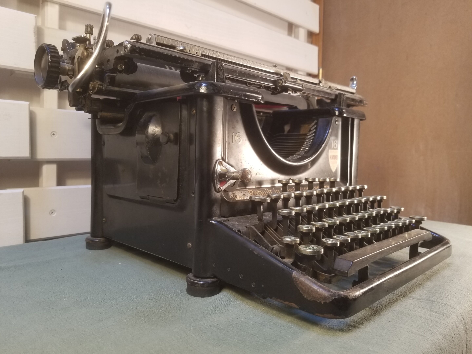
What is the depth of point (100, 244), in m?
0.52
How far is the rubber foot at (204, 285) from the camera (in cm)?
35.2
